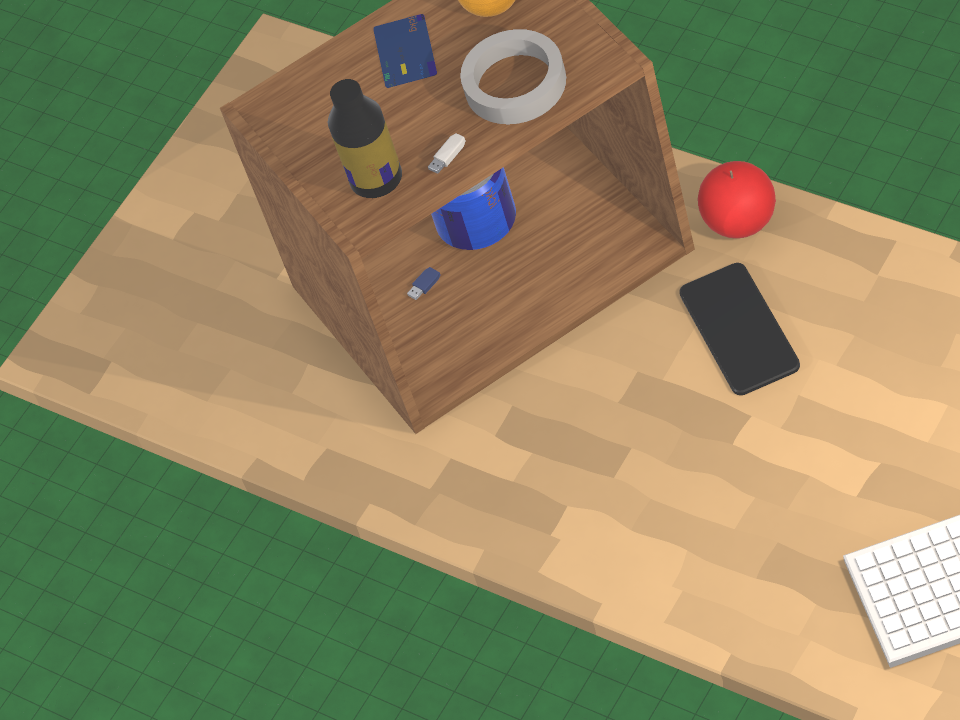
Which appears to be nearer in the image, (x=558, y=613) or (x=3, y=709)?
(x=558, y=613)

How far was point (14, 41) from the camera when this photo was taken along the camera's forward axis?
488.9cm

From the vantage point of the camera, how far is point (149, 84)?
477.7cm

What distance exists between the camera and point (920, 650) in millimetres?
2920

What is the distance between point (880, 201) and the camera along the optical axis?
436.7 cm

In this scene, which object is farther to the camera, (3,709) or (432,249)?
(3,709)

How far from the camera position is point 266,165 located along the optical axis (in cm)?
305.1

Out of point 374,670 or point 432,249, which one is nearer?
point 432,249

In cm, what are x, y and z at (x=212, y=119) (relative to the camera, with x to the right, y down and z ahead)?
(-30.8, -27.7, 350.8)

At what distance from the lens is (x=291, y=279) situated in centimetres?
332.2

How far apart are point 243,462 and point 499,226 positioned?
376 mm

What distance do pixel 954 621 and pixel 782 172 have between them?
159.5 centimetres

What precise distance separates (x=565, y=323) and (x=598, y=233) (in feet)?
0.397

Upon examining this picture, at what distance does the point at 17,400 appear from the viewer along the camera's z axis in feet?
14.649

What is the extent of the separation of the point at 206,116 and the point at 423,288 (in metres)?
0.399

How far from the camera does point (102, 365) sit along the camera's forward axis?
10.930ft

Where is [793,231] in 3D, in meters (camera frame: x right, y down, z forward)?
(0.335, -0.137, 3.253)
